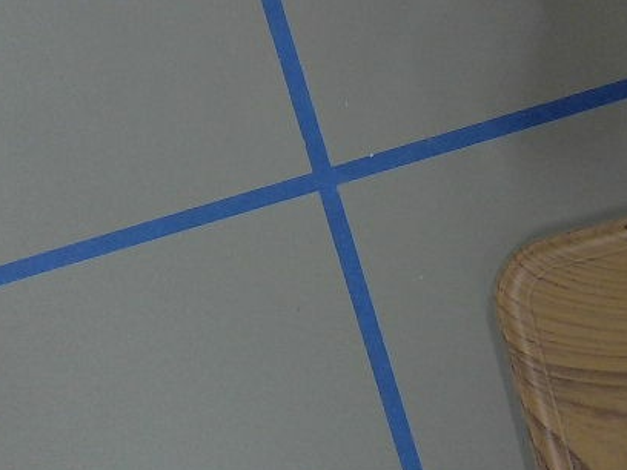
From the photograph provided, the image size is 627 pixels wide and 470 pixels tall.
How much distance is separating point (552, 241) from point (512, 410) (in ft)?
0.299

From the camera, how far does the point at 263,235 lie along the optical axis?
0.374 m

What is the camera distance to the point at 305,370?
1.240 feet

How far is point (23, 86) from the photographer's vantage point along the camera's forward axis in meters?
0.372

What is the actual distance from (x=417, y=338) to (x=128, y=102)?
19.5 cm

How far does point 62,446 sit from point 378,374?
17.1 cm

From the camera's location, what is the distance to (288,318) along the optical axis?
1.236 feet

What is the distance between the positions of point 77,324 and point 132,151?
96mm

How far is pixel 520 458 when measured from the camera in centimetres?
37.8

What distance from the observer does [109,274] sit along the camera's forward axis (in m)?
0.377

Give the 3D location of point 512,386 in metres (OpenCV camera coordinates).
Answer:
(0.104, 0.079, 0.376)

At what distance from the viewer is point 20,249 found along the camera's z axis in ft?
1.238

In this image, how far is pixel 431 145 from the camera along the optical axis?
0.370 metres

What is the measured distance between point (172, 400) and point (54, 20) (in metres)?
0.208

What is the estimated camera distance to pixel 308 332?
0.377 m

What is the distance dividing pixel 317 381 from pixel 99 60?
8.00 inches

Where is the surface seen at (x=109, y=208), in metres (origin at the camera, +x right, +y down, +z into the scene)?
(-0.107, -0.014, 0.375)

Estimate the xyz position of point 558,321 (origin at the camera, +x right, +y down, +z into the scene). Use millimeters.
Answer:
(123, 43, 358)
